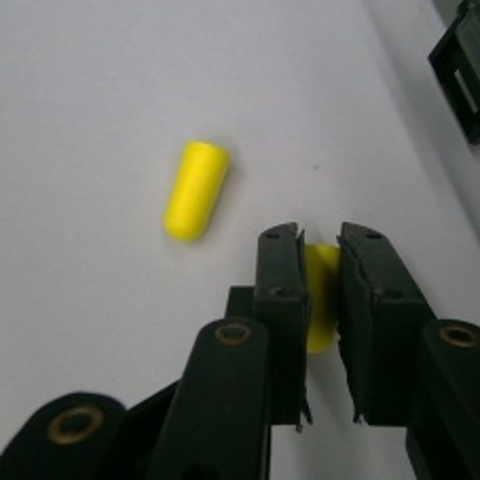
The yellow capsule @ x=201, y=165 — depth?
1) 11.3 cm
2) 6.7 cm
3) 19.1 cm
1
Actual length of the yellow capsule @ x=201, y=165, please.
1) 1.2 cm
2) 5.3 cm
3) 2.5 cm
3
